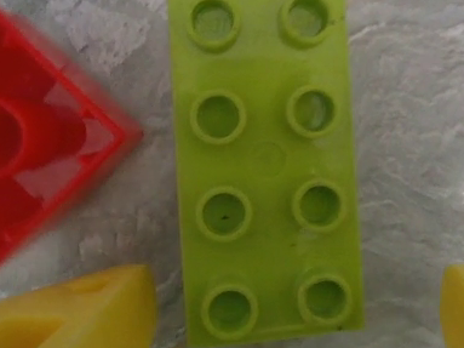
**Relative to the lime green lego brick near (269, 229), is the red lego near (9, 132) on the left or the right in the image?
A) right
B) left**
B

**Relative to where the red lego near (9, 132) is in the frame, is the lime green lego brick near (269, 229) up or down?
A) up
B) down**
B

